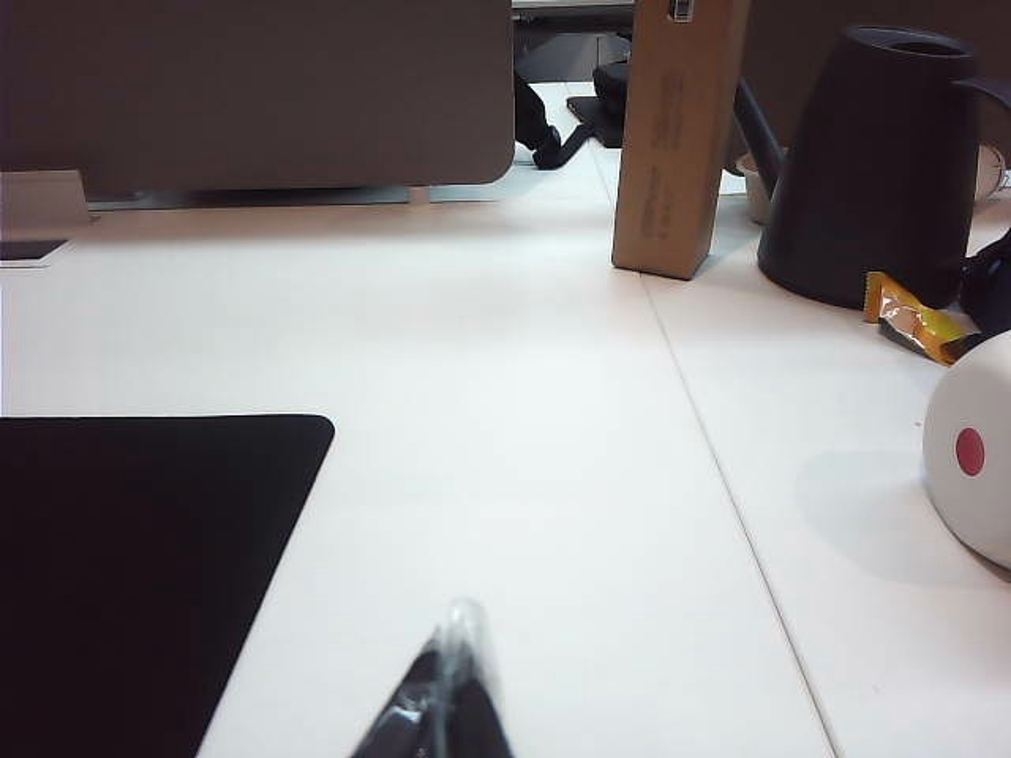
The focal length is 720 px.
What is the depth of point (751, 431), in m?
0.384
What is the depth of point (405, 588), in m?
0.295
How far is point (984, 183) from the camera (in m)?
0.675
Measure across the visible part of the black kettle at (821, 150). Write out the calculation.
Real span ≈ 18.2 cm
Edges: (740, 128), (971, 193)
Apparent span = √((971 − 740)² + (193 − 128)²) = 240 px
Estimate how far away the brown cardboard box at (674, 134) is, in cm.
51.3
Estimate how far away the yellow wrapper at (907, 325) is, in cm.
44.2
